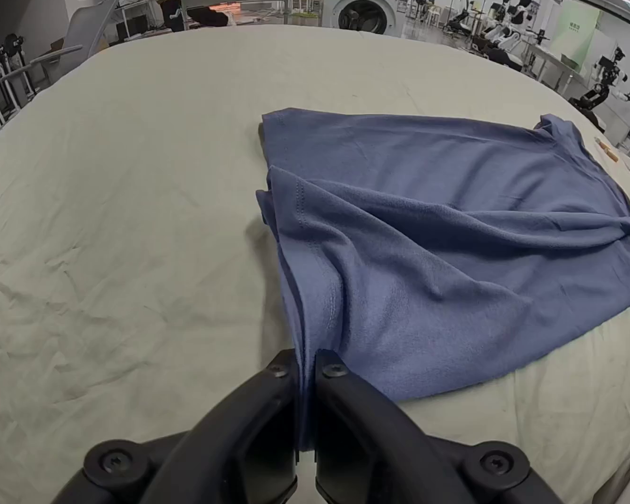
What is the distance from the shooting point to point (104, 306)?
0.151 metres

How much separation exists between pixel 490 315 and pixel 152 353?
0.774 ft

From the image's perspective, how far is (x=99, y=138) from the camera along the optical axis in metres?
0.260

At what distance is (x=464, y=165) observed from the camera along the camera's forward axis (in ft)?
0.830

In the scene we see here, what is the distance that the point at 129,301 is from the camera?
0.512 feet

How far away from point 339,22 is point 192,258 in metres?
2.036

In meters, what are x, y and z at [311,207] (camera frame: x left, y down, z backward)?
(0.003, -0.031, -0.187)

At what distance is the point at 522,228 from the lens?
0.210 metres

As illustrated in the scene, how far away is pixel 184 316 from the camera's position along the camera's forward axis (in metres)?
0.157

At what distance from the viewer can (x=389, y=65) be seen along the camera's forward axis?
455mm

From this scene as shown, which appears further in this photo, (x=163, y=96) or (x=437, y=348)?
(x=163, y=96)

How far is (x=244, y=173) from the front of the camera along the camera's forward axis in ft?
0.755

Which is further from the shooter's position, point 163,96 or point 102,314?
point 163,96

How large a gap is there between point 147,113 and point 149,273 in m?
0.271

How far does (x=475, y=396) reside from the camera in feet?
0.497

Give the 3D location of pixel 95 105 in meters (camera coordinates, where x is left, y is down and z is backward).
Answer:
(0.391, -0.255, -0.319)

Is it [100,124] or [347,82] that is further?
[347,82]

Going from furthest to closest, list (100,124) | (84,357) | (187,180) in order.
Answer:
(100,124) → (187,180) → (84,357)

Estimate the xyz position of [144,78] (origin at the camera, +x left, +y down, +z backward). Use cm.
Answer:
(33.5, -33.6, -37.8)

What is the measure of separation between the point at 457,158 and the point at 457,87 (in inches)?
12.72

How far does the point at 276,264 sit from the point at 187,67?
483 mm

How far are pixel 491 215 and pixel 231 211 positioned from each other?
23.0 cm

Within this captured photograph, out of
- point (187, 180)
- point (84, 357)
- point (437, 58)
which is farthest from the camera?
point (437, 58)
